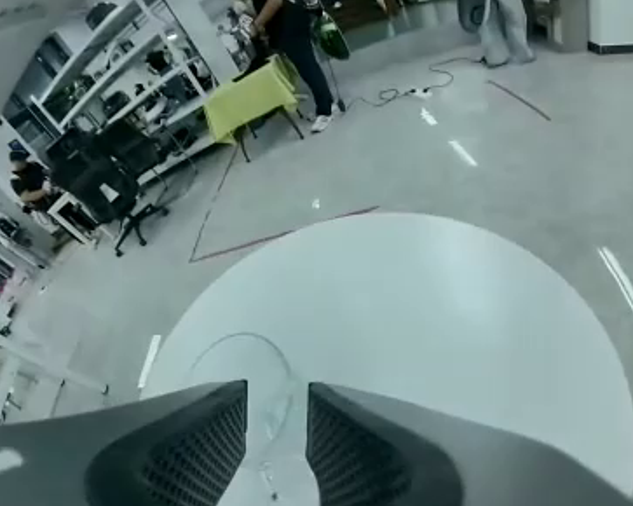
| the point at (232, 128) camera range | 2.00m |
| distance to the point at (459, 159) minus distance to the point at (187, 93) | -1.63m |
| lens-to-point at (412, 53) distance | 2.61m |
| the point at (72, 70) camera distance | 2.04m |
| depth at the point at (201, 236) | 1.83m |
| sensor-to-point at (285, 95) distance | 1.85m |
